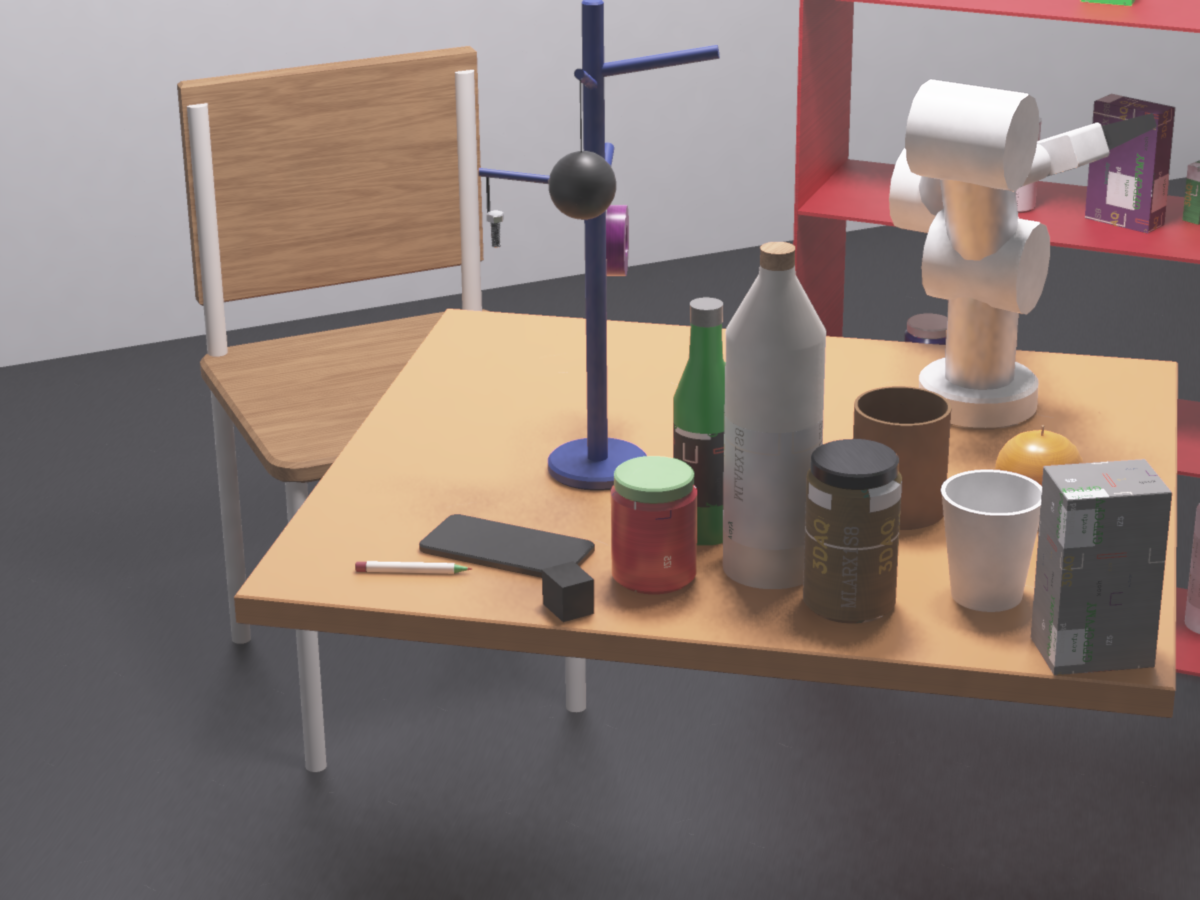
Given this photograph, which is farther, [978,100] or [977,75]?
[977,75]

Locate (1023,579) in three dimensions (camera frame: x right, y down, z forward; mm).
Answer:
(374, 114, 2134)

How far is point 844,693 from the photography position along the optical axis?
3.42 m

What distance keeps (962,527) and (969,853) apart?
106.9cm

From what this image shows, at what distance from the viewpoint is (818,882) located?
9.870ft

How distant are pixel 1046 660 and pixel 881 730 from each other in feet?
4.25

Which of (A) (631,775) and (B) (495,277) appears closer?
(A) (631,775)

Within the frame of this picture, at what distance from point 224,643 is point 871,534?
169.9 centimetres

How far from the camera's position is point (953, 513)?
2105mm

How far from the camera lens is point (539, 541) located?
225.0cm

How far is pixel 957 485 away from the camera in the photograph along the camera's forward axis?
84.75 inches

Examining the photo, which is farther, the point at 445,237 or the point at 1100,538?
the point at 445,237

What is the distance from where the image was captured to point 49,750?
130.11 inches

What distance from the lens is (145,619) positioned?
3.64 metres

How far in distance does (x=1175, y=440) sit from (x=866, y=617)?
1.700ft

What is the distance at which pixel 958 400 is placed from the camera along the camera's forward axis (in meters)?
2.48

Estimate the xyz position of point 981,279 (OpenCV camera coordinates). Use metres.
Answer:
(0.383, -0.171, 2.426)
